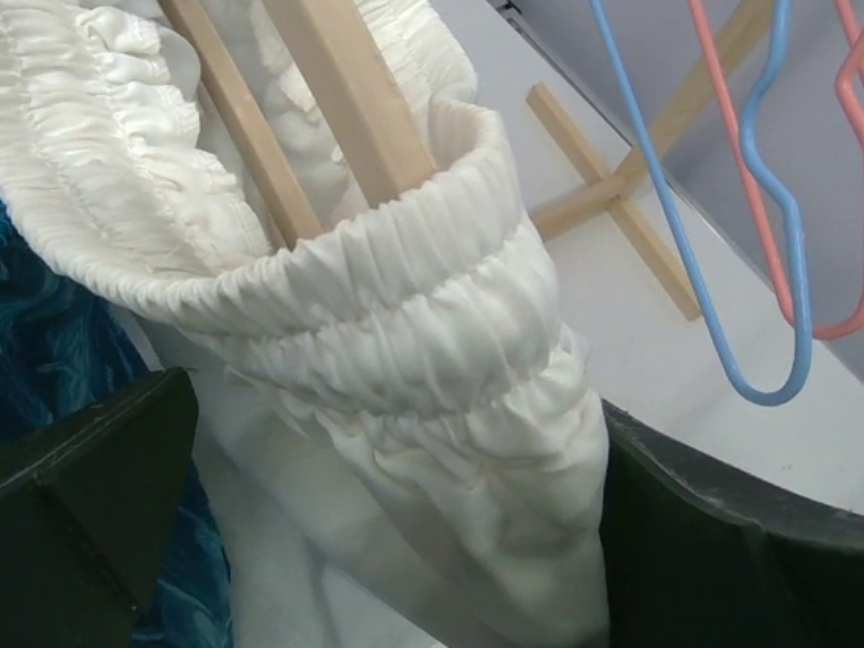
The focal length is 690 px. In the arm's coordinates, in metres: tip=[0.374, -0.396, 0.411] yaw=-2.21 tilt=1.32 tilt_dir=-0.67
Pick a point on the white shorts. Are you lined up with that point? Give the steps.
White shorts: pixel (417, 318)
Where the gripper would land if lowered vertically: (363, 384)
Gap right in the image ≈ 0.001 m
Gap up in the image ≈ -0.014 m, after correcting for the viewing angle (in raw pixels, the point is above the landing spot)
Image right, in the arm's axes = (cos(yaw), sin(yaw)) = (cos(-2.21), sin(-2.21)) = (-0.597, -0.803)
Image up, in the arm's axes = (-sin(yaw), cos(yaw)) = (0.803, -0.597)
Move = gap right · image right + gap up · image up = 0.001 · (-0.597, -0.803) + (-0.014) · (0.803, -0.597) = (-0.012, 0.008) m
Target = tip + move = (0.374, -0.396) + (-0.012, 0.008) = (0.362, -0.388) m
Distance to move = √((-0.012)² + 0.008²) = 0.014 m
Lined up (within 0.02 m)? 0.014 < 0.02, so yes
